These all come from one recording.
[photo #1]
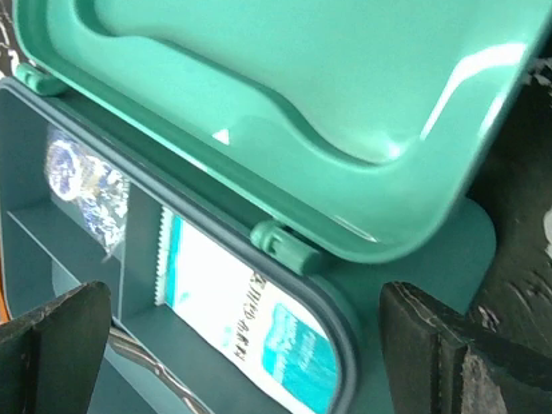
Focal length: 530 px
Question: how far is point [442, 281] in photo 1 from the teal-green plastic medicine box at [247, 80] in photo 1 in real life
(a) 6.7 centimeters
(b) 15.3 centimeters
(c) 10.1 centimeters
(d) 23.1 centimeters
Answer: (c)

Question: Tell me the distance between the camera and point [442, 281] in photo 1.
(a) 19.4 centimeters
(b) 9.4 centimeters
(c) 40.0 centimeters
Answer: (a)

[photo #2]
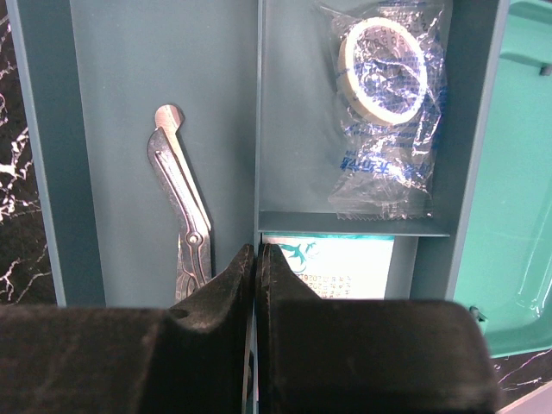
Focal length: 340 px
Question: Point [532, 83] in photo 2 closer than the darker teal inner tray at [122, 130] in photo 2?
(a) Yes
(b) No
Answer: (b)

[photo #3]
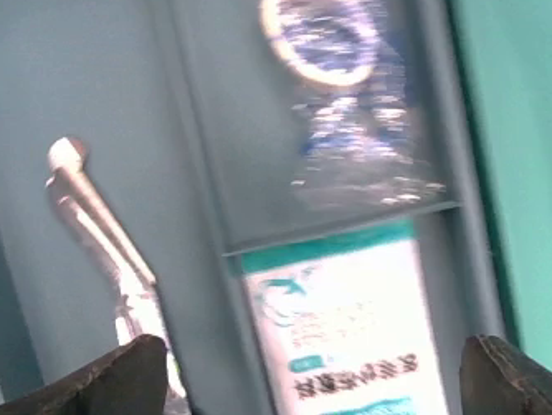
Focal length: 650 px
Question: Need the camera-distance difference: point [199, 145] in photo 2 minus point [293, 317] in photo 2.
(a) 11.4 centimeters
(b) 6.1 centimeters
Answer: (a)

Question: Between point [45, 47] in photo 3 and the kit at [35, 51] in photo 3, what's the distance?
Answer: 0.3 centimeters

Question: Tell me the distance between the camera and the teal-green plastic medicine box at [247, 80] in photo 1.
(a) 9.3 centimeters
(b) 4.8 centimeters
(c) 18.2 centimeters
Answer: (c)

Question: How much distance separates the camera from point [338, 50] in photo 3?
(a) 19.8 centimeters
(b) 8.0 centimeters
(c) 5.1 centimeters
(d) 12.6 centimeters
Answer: (a)

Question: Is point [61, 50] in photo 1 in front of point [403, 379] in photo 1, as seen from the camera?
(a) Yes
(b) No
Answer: (b)

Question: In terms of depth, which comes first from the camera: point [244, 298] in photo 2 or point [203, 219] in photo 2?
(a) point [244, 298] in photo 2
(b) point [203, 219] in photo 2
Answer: (a)

